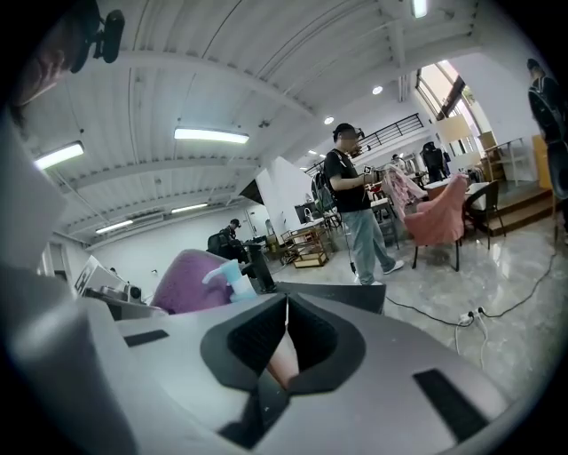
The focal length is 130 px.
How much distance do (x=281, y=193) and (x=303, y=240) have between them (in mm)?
1308

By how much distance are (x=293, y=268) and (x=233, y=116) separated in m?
3.062

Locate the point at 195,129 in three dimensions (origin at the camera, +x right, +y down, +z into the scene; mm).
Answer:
(-1272, -1381, 1392)

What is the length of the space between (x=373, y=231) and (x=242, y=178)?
414.6cm

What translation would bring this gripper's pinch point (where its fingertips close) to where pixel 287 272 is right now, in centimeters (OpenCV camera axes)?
(0.4, 85.0, 258.1)

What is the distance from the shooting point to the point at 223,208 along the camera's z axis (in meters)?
4.952

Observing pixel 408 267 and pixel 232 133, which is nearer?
pixel 408 267

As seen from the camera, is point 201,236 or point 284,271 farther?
point 201,236

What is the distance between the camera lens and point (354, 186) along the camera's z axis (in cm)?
103.6

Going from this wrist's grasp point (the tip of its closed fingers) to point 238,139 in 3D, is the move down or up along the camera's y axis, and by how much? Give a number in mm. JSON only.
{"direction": "up", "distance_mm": 1592}

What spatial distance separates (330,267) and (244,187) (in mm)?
3812

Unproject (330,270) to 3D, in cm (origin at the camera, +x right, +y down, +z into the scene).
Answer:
(70.5, 68.3, 207.2)

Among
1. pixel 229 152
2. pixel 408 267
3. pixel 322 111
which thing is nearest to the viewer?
pixel 408 267

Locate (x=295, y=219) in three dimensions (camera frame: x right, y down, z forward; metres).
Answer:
(0.196, -0.217, 3.326)

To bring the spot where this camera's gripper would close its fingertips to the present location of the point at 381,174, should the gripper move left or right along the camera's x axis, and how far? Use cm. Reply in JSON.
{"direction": "right", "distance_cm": 81.5}

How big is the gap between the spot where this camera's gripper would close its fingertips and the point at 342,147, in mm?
1458

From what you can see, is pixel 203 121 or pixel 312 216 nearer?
pixel 203 121

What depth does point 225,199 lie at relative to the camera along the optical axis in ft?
15.832

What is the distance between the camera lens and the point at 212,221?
4604 mm

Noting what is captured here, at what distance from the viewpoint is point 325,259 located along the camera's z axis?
2.413m

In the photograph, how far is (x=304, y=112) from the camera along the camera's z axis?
78.14 inches

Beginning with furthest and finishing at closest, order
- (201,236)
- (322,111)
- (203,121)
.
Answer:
1. (201,236)
2. (322,111)
3. (203,121)

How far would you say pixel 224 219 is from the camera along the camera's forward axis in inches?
192.21

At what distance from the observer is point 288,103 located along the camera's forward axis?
1683mm

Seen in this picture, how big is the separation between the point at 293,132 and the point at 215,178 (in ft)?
8.371

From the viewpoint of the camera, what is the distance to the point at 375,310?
0.214 metres

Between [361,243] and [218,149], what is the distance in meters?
3.141
